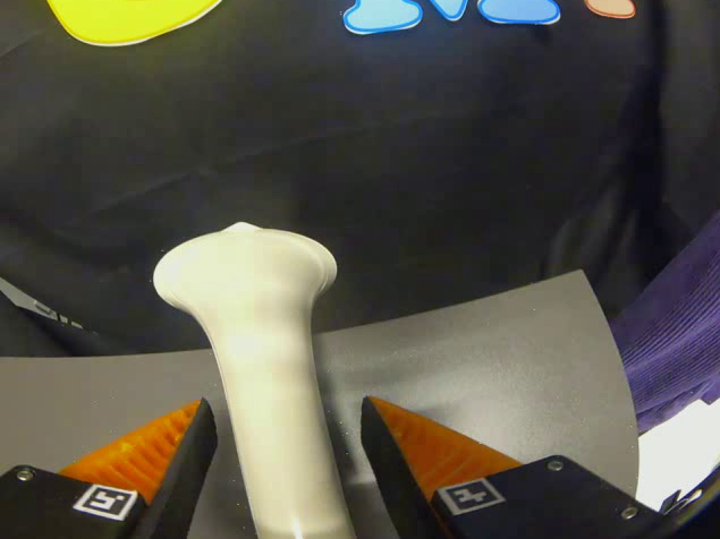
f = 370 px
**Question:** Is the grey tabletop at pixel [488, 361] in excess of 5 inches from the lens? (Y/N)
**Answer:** Y

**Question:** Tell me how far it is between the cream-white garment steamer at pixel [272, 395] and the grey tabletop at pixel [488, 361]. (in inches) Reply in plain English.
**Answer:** About 4.0 inches, straight-line.

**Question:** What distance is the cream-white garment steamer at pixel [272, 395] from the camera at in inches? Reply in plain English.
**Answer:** I'd estimate 5.4 inches.

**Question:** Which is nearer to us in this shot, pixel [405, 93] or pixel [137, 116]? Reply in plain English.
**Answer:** Pixel [137, 116] is the nearer one.

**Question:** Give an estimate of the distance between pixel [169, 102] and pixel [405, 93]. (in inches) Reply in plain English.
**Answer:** approx 13.9 inches

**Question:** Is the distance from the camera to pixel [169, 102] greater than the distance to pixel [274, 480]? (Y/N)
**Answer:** Y

